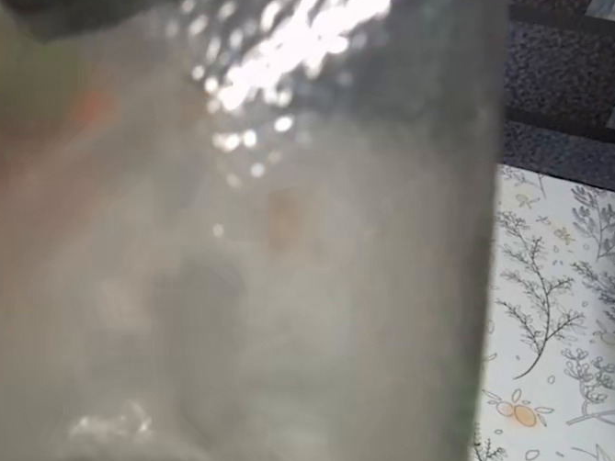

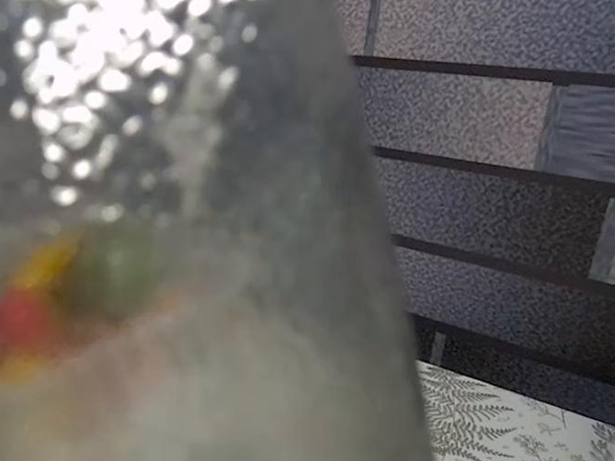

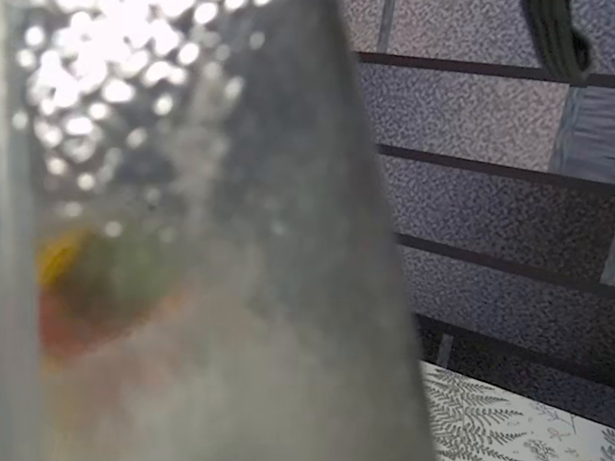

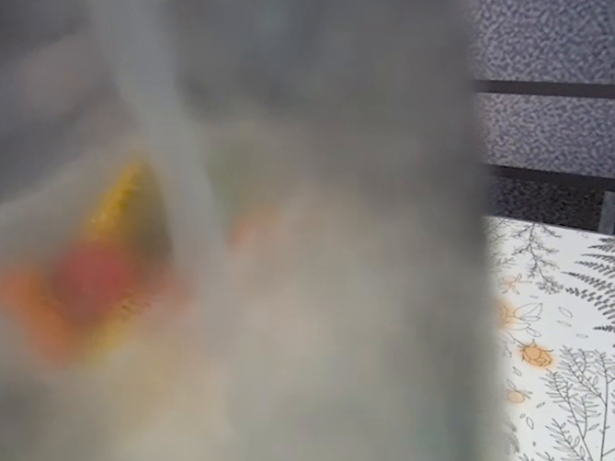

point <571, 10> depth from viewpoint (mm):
641
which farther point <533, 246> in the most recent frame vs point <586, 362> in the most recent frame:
point <533, 246> in the most recent frame
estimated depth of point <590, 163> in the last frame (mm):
694
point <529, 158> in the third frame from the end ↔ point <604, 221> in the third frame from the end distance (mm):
85
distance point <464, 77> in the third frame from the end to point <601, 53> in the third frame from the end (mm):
110
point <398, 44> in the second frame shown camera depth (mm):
733
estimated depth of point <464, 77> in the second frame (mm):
722
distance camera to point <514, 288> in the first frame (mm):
487
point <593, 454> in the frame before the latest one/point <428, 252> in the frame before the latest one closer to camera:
point <593, 454> in the frame before the latest one
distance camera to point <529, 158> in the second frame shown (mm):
723
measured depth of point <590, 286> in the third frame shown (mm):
731
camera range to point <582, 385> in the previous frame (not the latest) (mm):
758
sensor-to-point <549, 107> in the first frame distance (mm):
645
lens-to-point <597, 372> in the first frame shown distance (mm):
445
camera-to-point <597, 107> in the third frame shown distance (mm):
686
